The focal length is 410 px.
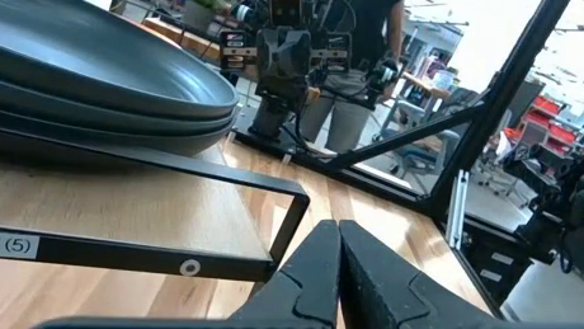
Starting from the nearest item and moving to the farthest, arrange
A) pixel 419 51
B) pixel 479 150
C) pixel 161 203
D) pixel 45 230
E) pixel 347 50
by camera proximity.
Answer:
pixel 45 230
pixel 161 203
pixel 347 50
pixel 479 150
pixel 419 51

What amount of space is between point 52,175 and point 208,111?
0.070 meters

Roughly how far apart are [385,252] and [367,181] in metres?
0.715

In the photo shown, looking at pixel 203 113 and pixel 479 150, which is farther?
pixel 479 150

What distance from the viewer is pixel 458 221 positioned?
72.0cm

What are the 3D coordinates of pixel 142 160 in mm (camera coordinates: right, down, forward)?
(-57, -1, 160)

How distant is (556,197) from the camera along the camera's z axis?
76.7 centimetres

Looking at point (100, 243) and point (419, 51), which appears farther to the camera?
point (419, 51)

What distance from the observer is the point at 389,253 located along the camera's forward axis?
8.2 centimetres

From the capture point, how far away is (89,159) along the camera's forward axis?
0.158 metres

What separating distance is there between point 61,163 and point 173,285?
212 mm

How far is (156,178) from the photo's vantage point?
197mm

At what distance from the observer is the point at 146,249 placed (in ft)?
0.495

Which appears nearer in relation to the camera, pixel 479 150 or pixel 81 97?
pixel 81 97

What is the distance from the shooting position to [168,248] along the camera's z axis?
0.155 m

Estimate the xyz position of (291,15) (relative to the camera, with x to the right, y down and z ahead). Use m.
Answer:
(0.000, -0.212, 0.588)

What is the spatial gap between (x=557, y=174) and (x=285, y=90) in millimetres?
553

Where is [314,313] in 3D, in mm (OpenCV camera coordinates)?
(3, 22, 60)

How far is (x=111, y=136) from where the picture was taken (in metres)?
0.156

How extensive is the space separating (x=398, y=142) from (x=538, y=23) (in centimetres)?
30.1

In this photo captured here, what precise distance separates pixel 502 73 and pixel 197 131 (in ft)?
2.192

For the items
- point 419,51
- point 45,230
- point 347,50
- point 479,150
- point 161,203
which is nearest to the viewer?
point 45,230

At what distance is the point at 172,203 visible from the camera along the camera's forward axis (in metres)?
0.183
